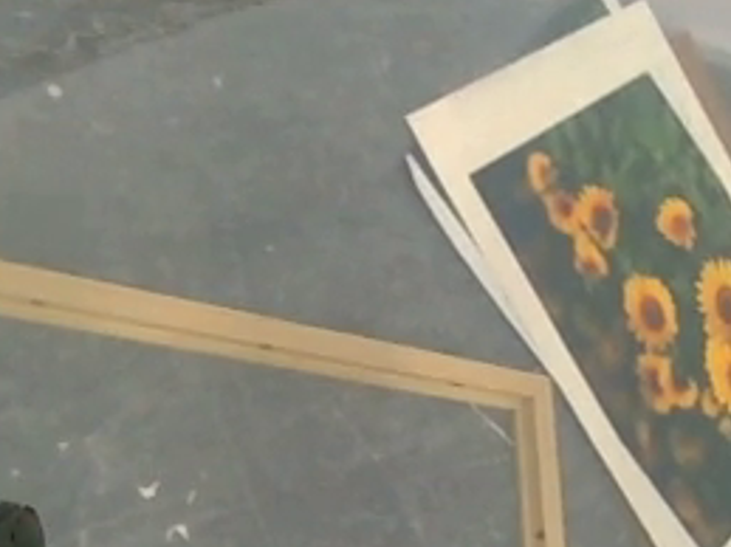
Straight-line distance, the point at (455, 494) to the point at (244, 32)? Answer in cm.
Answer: 29 cm
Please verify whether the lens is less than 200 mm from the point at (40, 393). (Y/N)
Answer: N
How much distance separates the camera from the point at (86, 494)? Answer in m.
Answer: 0.55 m
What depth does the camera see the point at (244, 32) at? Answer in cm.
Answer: 70 cm
